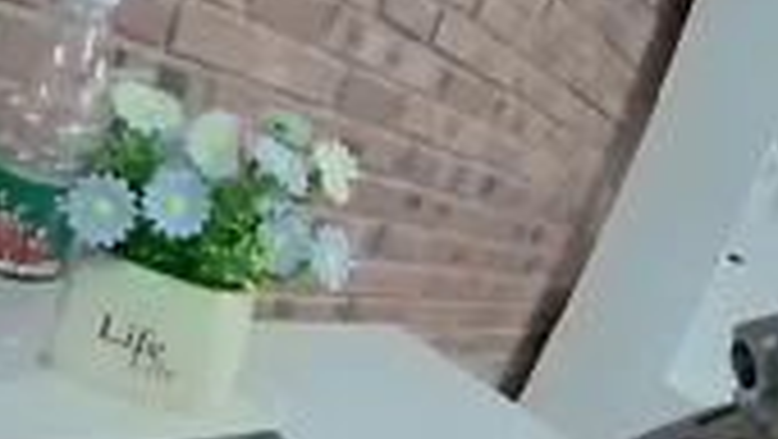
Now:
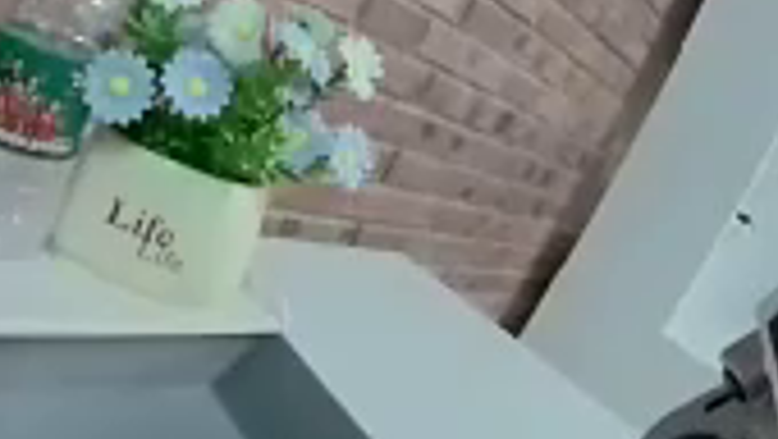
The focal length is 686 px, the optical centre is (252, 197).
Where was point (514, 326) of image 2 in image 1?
[513, 388]
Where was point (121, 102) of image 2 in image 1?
[105, 225]
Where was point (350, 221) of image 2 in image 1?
[342, 298]
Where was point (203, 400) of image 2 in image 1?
out of view
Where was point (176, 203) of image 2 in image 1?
[165, 315]
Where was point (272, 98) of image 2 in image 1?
[251, 210]
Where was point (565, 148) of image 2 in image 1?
[551, 205]
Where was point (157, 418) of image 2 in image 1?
out of view
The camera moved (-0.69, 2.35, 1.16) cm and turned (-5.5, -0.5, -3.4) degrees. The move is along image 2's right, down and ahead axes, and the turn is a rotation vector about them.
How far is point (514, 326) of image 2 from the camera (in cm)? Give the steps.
Same point in image 1: (513, 388)
Lens distortion: too large to triangulate
Estimated depth ≈ 150.8 cm
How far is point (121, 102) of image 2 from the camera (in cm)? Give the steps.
Same point in image 1: (105, 225)
Lens distortion: small
Corrected for the turn = (105, 225) rotated by (5.5, 0.5, 3.4) degrees = (112, 151)
Shift in y = 151 - 102 = 49 px
Pixels from centre = 151 - 197 = -46 px
Depth = (focal length * move down - pixels from centre * move ahead) / shift = (686 * 2.35 - (-46) * 1.16) / 49 = (1612.1 - (-53.36)) / 49 = 1665.46 / 49 = 34.0 cm
